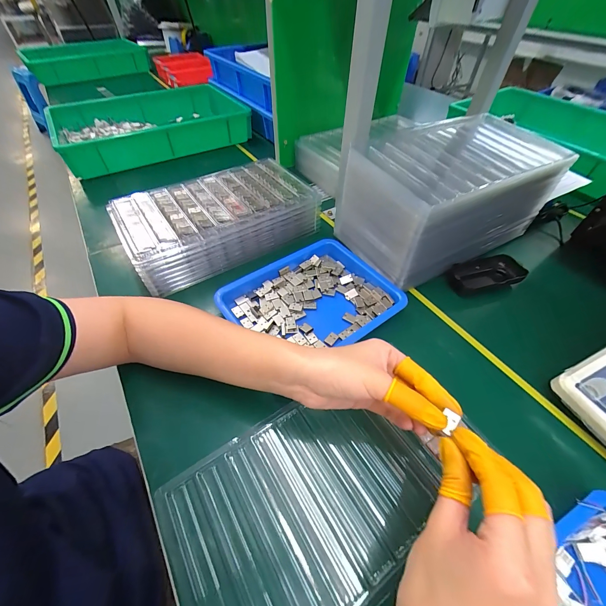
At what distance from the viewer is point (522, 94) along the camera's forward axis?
682 mm

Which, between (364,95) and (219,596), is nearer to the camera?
(219,596)

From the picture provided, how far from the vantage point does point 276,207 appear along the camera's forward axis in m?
0.451

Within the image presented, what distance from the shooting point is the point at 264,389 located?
0.869 feet

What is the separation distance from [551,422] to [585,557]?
4.83 inches

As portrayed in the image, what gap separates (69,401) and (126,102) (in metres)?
1.143

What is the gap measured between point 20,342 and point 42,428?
1.182 meters

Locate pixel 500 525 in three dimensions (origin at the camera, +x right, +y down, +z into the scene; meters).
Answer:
(0.106, 0.119, 0.154)

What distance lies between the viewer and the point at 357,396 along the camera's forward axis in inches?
9.01

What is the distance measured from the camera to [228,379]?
281mm

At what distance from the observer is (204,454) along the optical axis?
285 millimetres

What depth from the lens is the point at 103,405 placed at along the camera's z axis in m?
1.227

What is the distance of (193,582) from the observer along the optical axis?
23.2cm

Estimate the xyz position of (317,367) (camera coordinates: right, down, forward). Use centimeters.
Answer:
(1.2, 5.2, 23.0)

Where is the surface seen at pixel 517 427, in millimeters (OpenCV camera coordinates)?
(249, 145, 334)

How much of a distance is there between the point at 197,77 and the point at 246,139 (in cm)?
36.2

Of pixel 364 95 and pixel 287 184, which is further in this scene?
pixel 287 184

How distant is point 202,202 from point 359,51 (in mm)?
299

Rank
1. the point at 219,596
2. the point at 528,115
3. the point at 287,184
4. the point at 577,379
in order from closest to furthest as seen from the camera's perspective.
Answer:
the point at 219,596 → the point at 577,379 → the point at 287,184 → the point at 528,115

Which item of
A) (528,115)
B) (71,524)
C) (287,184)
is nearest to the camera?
(71,524)

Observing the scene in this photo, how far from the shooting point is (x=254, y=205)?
1.481 ft

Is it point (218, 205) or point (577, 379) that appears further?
point (218, 205)

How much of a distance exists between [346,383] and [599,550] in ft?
0.814
